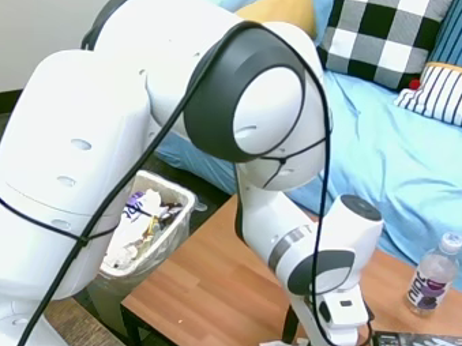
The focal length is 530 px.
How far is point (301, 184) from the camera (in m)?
0.575
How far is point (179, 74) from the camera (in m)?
0.392
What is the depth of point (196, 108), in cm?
38.1
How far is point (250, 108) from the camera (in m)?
0.372
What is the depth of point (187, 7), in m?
0.415
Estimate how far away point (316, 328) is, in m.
0.855
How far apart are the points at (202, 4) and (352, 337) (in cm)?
57.3
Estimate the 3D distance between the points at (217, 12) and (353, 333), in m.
0.568
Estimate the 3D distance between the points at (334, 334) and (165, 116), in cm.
51.0
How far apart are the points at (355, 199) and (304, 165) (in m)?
0.252
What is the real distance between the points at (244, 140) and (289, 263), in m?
0.368
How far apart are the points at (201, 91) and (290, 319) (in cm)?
66.4
